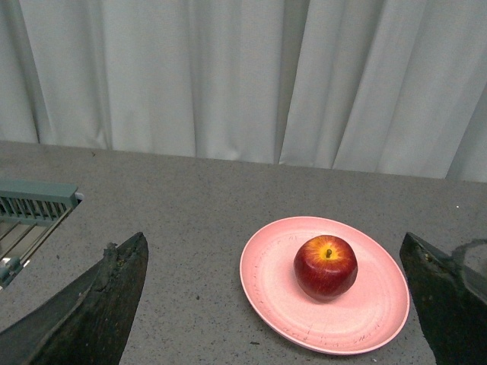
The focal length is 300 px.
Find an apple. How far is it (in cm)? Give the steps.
Position in the image: (325, 261)
Edge pixels: (298, 281), (354, 252)
Size in the image = sqrt((354 - 298)^2 + (281 - 252)^2) = 63 px
True size: about 8.1 cm
Distance = focal length * true size / size in the image = 300 * 8.1 / 63 = 38.6 cm
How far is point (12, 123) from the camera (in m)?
0.743
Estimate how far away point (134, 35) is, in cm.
60.1
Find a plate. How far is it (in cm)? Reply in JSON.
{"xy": [355, 323], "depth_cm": 38.1}
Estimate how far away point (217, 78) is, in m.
0.636
